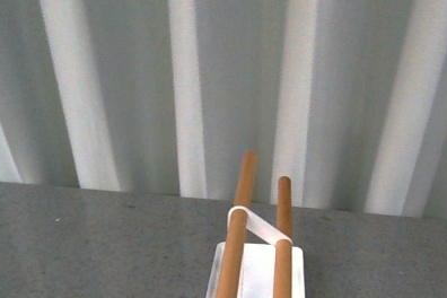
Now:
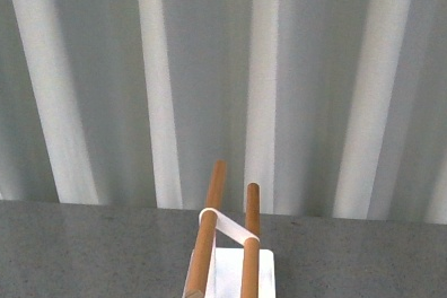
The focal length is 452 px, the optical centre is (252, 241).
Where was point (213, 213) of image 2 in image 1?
[244, 212]
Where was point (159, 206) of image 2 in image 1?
[183, 194]
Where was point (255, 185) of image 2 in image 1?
[287, 179]
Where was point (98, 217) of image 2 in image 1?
[119, 205]
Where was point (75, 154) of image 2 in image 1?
[96, 138]
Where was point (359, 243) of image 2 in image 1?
[393, 242]
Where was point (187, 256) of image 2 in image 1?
[212, 251]
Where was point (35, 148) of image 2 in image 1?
[56, 131]
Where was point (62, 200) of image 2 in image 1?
[83, 185]
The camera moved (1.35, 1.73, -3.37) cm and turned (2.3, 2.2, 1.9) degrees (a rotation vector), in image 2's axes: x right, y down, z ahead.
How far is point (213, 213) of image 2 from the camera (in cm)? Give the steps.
Same point in image 1: (244, 212)
Lens distortion: small
With the camera's turn undone = (244, 212) rotated by (-2.3, -2.2, -1.9) degrees = (226, 231)
Disparity in y = 231 − 213 = 18 px
Pixels from centre = 231 − 241 = -10 px
Depth = (focal length × move down − pixels from centre × move ahead) ÷ disparity = (452 × 1.73 − (-10) × (-3.37)) ÷ 18 = (781.96 − 33.7) ÷ 18 = 748.26 ÷ 18 = 41.6 cm
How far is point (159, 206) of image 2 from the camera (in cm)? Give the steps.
Same point in image 1: (183, 194)
Lens distortion: small
With the camera's turn undone = (183, 194) rotated by (-2.3, -2.2, -1.9) degrees = (164, 215)
Disparity in y = 215 − 206 = 9 px, too small to triangulate
Depth by eye ≈ 73.3 cm
